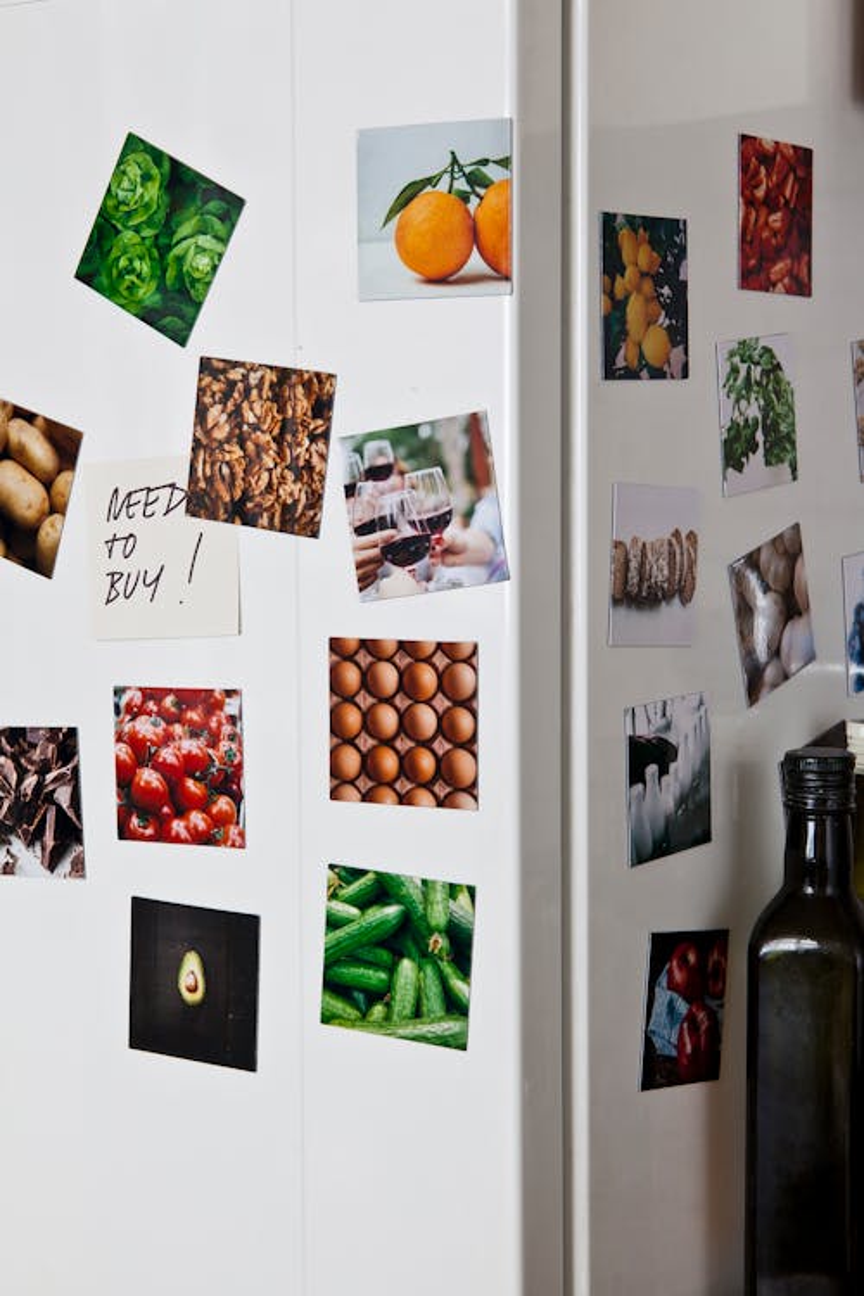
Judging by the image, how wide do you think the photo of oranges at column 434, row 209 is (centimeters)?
Roughly 7.0 cm

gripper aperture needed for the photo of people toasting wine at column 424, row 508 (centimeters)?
Roughly 6.9 cm

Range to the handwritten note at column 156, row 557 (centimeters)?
Roughly 97.1 cm

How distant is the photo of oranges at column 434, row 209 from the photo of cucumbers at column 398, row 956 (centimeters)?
Roughly 30.3 cm

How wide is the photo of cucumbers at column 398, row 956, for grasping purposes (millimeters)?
Roughly 66 mm

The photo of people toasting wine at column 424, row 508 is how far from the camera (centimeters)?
Roughly 91.4 cm

